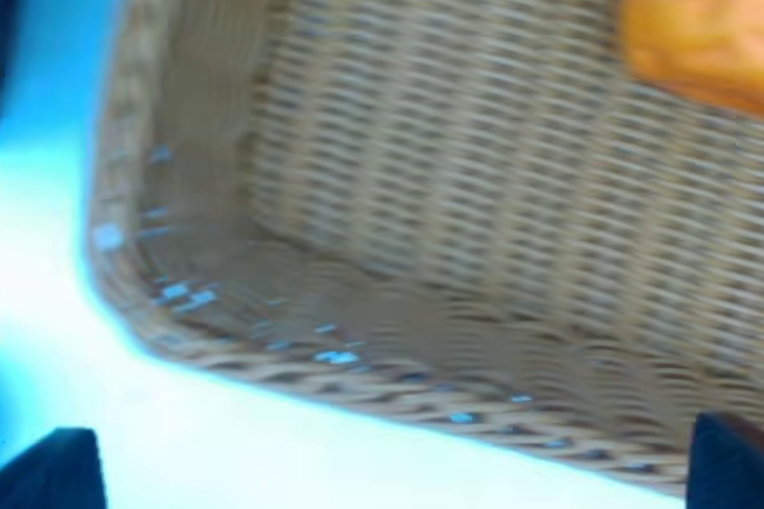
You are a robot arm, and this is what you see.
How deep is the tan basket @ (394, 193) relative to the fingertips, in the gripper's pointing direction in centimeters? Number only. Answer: 15.8
